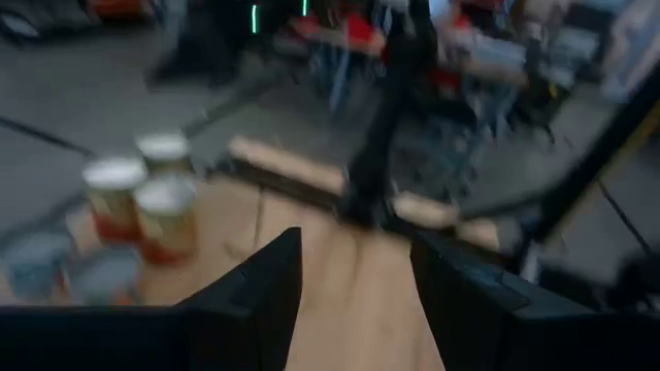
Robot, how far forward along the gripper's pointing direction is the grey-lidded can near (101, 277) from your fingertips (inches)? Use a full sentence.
For the fingertips to be even with the grey-lidded can near (101, 277), the arm must advance 7.2 inches.
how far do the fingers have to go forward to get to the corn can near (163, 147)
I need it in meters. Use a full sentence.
Only counting the approach direction, the corn can near (163, 147) is forward of the fingertip plane by 0.340 meters.
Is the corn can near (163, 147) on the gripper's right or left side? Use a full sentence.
With the gripper as reference, the corn can near (163, 147) sits to the left.
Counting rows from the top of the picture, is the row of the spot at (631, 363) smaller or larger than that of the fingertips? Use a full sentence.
The row number is larger for the spot at (631, 363).
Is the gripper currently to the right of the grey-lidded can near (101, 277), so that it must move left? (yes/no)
yes
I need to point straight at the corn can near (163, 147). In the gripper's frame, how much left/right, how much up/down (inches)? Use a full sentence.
Aligning the claw with the corn can near (163, 147) in the tool frame takes 9.4 inches to the left and 1.8 inches down.
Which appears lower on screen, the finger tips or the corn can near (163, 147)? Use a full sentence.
The finger tips are lower in the frame.
